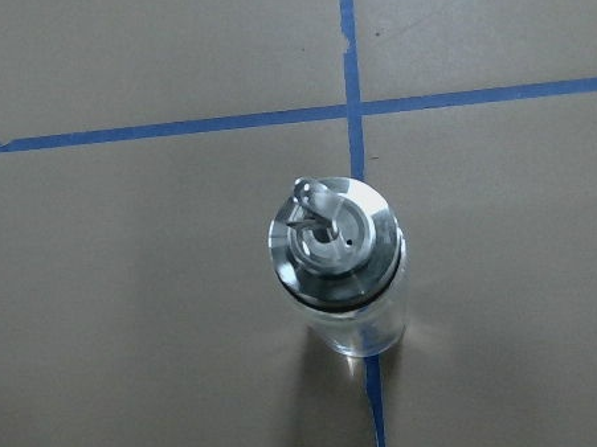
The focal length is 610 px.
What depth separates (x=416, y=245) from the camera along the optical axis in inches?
15.69

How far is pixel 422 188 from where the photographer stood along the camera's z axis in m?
0.409

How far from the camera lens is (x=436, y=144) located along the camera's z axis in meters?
0.416

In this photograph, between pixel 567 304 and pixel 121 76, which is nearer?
pixel 567 304

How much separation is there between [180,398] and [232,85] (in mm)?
223

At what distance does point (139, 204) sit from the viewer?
1.420 feet

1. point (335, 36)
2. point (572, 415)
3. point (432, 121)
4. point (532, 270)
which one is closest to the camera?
point (572, 415)

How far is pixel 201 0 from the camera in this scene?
47.4 cm

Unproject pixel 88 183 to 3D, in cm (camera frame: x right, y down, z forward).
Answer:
(-15.1, -2.9, 44.3)

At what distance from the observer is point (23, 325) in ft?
1.374

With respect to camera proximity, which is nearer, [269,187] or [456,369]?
[456,369]

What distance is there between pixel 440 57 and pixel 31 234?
316mm

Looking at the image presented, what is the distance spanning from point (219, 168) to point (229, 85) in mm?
65

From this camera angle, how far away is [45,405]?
0.402 meters

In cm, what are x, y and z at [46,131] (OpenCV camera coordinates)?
(-18.7, -6.8, 45.9)

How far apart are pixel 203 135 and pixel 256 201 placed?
0.065 metres

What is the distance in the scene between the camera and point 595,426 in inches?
13.94

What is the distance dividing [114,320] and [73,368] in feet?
0.133

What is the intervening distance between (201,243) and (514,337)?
211 millimetres

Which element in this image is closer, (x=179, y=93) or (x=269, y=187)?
(x=269, y=187)

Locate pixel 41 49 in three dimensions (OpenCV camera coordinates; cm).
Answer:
(-19.9, -13.5, 48.0)

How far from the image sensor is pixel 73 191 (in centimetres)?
44.3

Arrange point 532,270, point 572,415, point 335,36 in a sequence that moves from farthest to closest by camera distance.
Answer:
point 335,36 → point 532,270 → point 572,415
